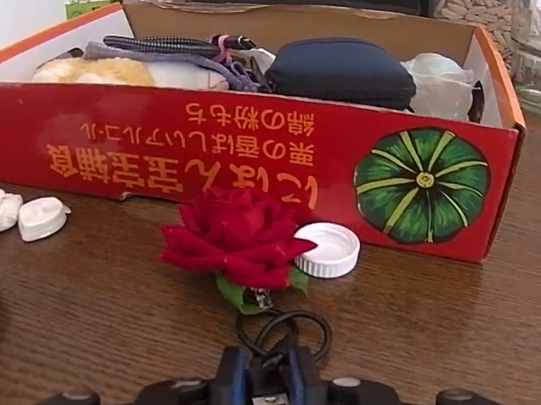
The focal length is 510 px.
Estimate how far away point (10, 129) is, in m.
0.264
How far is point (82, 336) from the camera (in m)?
0.193
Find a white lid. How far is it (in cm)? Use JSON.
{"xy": [334, 259], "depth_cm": 21.8}
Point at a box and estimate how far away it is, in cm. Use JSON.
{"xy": [338, 160], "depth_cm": 21.7}
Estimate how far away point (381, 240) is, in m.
0.236
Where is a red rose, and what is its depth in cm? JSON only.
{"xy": [239, 234], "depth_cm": 20.0}
